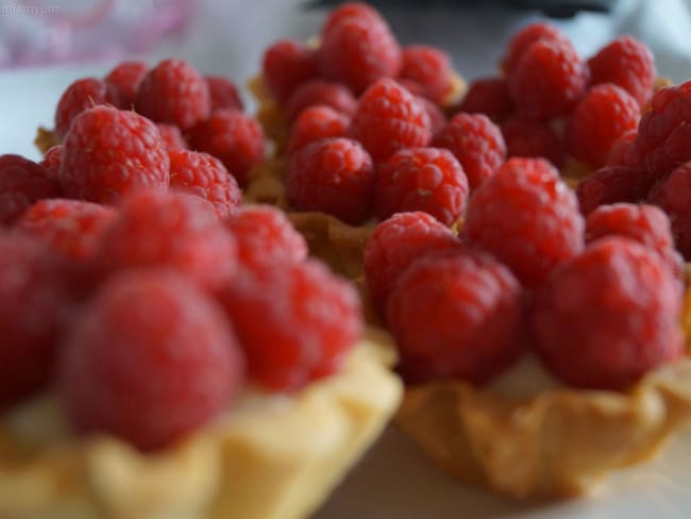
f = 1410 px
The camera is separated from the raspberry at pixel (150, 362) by 14.4 cm.
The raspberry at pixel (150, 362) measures 1.9 cm across.
